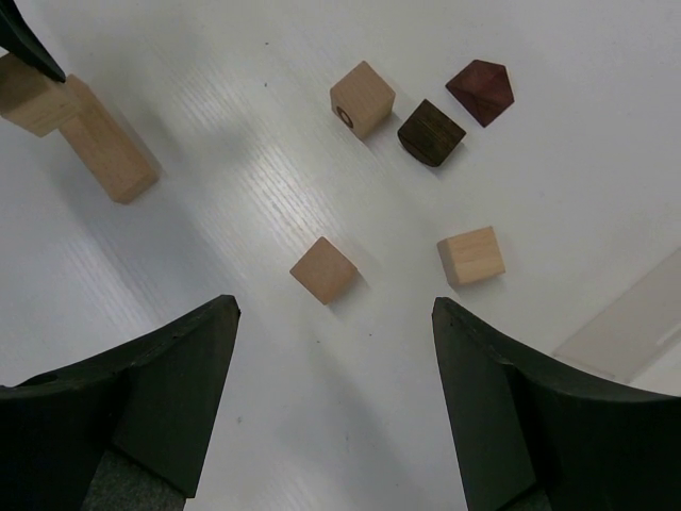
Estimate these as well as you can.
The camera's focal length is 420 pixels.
Which way do you tap the pale cube @ <470, 257>, right or left in this view, to open the gap between it and the tan cube @ <324, 269>?
Answer:
Right
Could the gripper sweep through the whole right half of the photo and hit the pale cube @ <470, 257>?
Answer:
Yes
Which direction would be a mistaken instruction for sliding from the tan cube @ <324, 269> over to the dark reddish house-shaped block @ <481, 93> in this image, left or right?
Answer:
Left
Should the operator aim the camera further right or left to frame the dark reddish house-shaped block @ <481, 93> in the middle?
Answer:
Right
